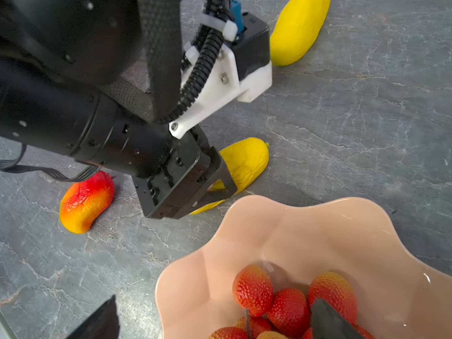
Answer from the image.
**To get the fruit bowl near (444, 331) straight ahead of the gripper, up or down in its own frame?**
down

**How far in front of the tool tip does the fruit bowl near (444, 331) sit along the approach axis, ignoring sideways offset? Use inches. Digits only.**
1.4

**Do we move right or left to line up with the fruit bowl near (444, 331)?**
right

